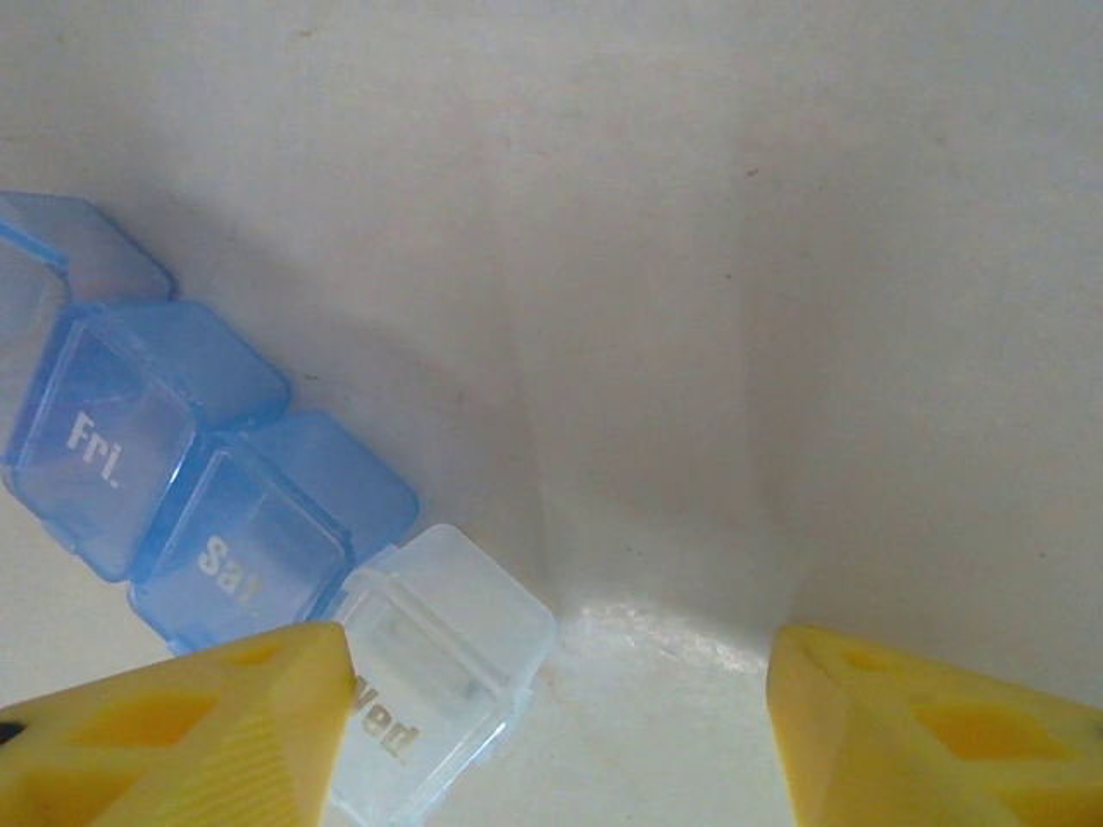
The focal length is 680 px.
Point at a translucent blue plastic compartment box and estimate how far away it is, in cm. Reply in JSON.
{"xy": [135, 383], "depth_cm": 9.6}
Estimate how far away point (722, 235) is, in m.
0.09
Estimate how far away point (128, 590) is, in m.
0.10
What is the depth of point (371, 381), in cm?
10.9
